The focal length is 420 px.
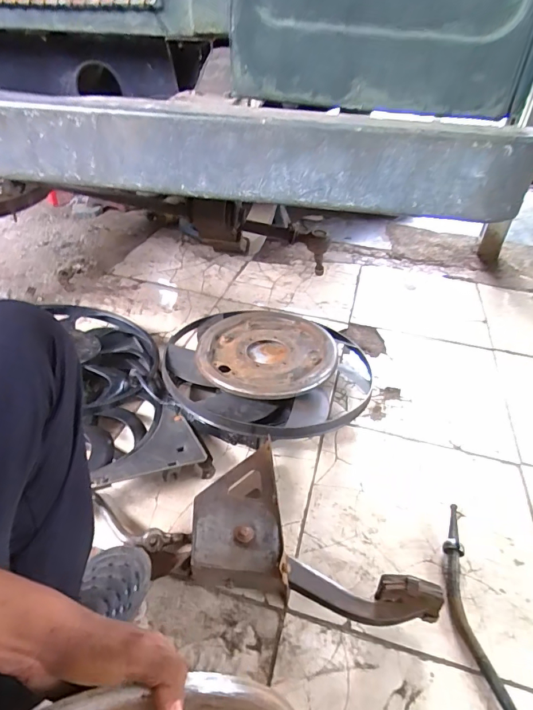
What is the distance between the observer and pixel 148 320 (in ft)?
3.723

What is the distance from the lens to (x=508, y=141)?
0.441 metres

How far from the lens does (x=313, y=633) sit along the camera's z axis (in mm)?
591

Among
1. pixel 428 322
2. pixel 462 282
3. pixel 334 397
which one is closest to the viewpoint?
pixel 334 397

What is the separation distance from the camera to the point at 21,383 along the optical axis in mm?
391

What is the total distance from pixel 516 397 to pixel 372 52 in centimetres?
79.6

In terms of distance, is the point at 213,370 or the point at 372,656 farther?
the point at 213,370

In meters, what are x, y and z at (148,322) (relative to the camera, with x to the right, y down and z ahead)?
(-0.322, -0.090, 1.131)

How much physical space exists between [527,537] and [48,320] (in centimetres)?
79.6

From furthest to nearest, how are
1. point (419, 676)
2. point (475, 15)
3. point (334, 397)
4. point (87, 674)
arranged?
point (334, 397) > point (419, 676) > point (475, 15) > point (87, 674)

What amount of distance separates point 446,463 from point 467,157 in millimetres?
586

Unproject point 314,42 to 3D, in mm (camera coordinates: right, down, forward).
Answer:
(56, -365, 486)

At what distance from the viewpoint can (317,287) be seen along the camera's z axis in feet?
4.330

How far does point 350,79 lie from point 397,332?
766 mm

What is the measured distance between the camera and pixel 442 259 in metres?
1.418

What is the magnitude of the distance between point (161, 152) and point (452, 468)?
0.748m

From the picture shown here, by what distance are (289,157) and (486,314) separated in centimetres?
92.8

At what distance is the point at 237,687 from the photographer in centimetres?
32.6

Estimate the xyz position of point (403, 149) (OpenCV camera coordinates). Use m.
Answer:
(0.152, -0.229, 0.462)

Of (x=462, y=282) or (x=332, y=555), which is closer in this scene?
(x=332, y=555)

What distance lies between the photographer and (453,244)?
1505 millimetres

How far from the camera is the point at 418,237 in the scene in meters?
1.582

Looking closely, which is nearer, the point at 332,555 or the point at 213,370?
the point at 332,555
